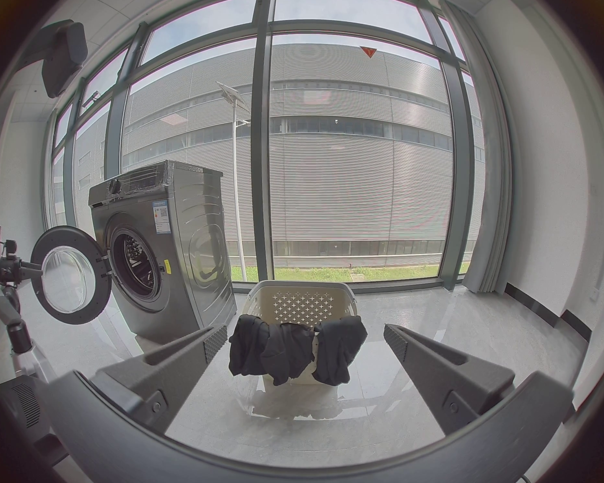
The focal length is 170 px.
the laundry basket seen at (301, 303) camera distance (inches) ... 28.0
sensor-to-black clothes seen at (294, 346) distance (inches) ... 17.3
camera depth of the surface at (383, 204) (inches) ... 43.0
the surface at (282, 92) range from camera (inches) ... 34.9
camera depth of the surface at (359, 370) (inches) ... 23.8
camera range to the surface at (280, 250) (inches) ... 47.4
the surface at (161, 239) to the laundry basket seen at (301, 303) straight line (inches) ... 23.9
viewer distance to the surface at (161, 239) (inches) ... 18.6
